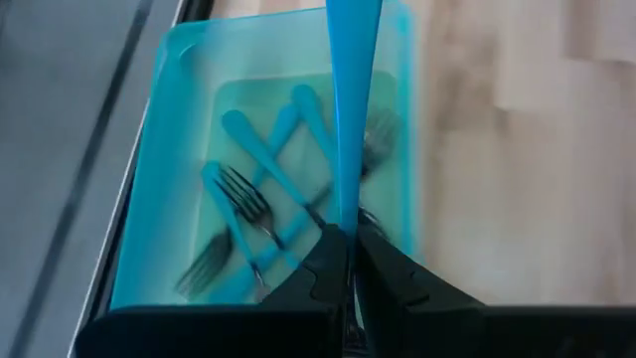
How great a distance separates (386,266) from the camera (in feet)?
0.244

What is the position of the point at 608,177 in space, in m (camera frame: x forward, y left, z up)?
(0.211, -0.190, 0.003)

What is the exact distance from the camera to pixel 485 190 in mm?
226

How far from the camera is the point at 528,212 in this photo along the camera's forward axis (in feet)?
0.711

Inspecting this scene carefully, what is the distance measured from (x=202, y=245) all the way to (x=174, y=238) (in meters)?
0.027

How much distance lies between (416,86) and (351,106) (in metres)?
0.184

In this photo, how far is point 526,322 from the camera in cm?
3.5

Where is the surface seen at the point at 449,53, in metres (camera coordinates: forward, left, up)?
(0.255, -0.103, 0.103)

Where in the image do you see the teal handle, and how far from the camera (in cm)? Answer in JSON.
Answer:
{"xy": [348, 221], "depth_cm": 9.9}

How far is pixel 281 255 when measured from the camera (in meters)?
0.246

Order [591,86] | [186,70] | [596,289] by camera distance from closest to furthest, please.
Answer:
[596,289] < [591,86] < [186,70]

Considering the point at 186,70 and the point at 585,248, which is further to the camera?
the point at 186,70

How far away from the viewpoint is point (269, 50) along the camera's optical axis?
0.857 feet

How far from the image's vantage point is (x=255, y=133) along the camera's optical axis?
27.7cm

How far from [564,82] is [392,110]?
0.406 ft

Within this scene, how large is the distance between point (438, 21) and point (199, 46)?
0.643 ft

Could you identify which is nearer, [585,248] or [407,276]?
[407,276]

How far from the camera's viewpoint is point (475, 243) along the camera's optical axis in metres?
0.220
